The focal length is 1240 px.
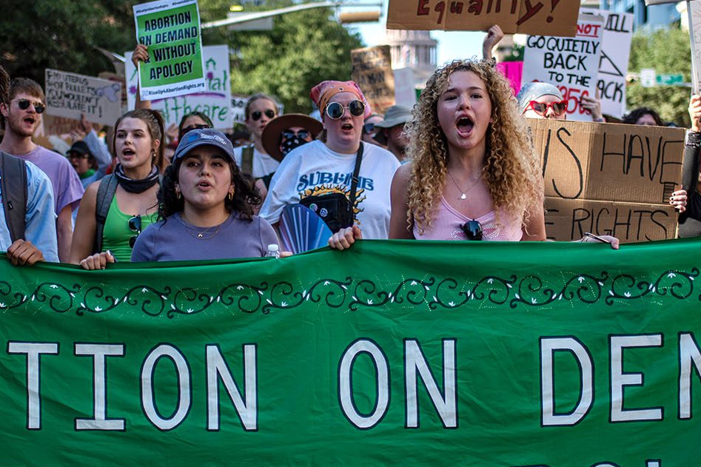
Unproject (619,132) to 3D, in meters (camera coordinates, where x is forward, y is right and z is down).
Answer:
(5.53, 1.19, -0.44)

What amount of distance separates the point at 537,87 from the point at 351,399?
3.25m

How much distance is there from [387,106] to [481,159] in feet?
31.8

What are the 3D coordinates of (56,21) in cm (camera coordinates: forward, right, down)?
(2533, -601, -434)

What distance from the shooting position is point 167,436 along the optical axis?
4.01m

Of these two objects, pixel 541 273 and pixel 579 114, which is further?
pixel 579 114

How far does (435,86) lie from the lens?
478cm

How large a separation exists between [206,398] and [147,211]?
1.81 m

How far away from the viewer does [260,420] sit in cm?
404

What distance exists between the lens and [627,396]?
4059mm

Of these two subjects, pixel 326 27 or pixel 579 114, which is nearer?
pixel 579 114

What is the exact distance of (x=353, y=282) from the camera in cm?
412

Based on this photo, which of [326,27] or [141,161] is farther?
[326,27]

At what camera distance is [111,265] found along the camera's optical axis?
4178 millimetres

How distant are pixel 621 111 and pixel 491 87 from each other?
6.23 m

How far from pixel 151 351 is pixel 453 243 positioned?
107cm

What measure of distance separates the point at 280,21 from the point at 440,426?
53638 millimetres

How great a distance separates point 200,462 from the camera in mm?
3999

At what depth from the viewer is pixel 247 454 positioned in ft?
13.2

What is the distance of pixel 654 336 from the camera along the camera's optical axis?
4.10 meters

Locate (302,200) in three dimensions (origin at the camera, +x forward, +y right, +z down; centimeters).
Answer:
(602, -23, -16)

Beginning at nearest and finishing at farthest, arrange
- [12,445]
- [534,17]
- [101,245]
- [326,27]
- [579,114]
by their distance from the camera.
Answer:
[12,445] → [101,245] → [534,17] → [579,114] → [326,27]

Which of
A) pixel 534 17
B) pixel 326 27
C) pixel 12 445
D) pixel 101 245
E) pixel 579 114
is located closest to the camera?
pixel 12 445
